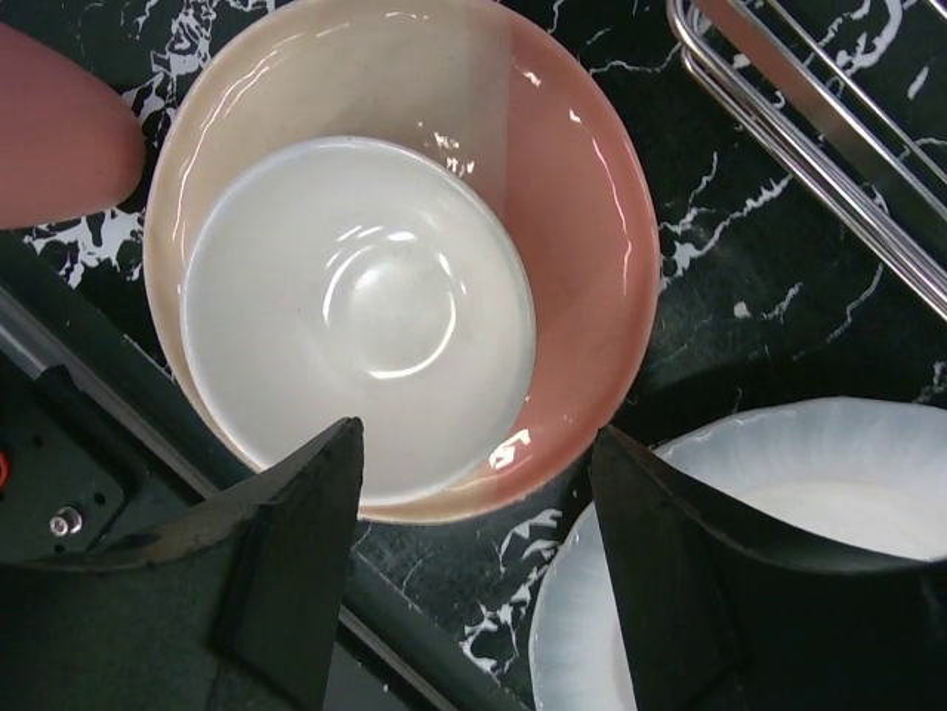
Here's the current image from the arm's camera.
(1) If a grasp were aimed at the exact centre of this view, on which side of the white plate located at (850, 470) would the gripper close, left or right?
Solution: Left
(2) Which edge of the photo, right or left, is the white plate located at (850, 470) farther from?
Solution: Left
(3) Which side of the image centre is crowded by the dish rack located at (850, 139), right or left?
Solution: Right
